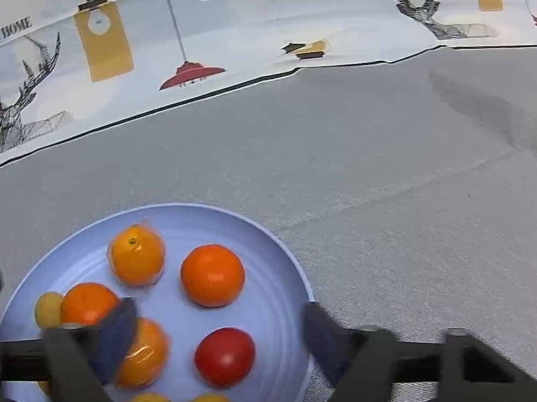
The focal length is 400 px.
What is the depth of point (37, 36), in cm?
46.8
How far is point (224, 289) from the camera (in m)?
0.22
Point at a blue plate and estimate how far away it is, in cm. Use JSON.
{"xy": [281, 252], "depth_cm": 22.4}
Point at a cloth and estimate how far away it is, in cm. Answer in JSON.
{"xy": [440, 203], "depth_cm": 25.9}
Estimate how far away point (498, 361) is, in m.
0.07
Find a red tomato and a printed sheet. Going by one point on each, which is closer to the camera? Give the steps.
Red tomato: pixel (225, 356), depth: about 18.9 cm
Printed sheet: pixel (225, 15), depth: about 49.0 cm
Comparison: 18.9 < 49.0
Closer to the camera: red tomato
